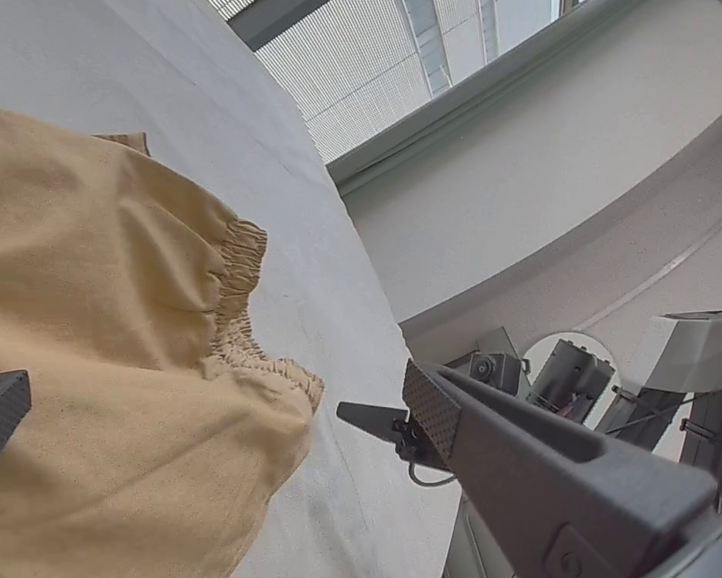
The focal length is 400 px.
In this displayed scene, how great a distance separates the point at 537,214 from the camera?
204.7 cm

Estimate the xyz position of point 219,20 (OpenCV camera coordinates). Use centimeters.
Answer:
(-35.4, -74.4, 90.3)

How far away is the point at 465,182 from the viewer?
2.096 m

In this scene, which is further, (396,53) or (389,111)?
(389,111)

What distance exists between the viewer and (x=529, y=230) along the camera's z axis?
2052 millimetres

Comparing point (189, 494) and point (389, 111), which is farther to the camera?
point (389, 111)

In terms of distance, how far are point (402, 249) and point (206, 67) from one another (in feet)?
5.444

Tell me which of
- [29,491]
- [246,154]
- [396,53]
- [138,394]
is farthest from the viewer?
[396,53]

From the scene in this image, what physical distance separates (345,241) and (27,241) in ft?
2.856

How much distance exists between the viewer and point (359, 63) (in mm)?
1558

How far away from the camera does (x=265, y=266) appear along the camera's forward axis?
1.402 ft

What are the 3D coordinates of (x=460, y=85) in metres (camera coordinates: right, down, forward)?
(0.552, -0.967, 1.907)

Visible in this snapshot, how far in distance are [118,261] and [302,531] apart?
252 mm

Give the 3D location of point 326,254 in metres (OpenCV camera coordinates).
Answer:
(-0.060, -0.059, 0.727)

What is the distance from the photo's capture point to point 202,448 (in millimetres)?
150

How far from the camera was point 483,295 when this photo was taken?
2.398 meters

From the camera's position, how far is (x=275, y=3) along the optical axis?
3.735 feet

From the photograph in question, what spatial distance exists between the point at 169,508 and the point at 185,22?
2.423ft

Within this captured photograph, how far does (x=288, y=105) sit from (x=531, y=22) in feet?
5.064

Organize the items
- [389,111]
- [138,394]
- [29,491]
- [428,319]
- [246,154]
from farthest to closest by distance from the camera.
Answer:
[428,319]
[389,111]
[246,154]
[138,394]
[29,491]

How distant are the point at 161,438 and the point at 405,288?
6.635ft

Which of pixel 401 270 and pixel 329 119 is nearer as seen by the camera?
pixel 329 119

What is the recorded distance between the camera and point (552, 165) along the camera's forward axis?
2.032 meters
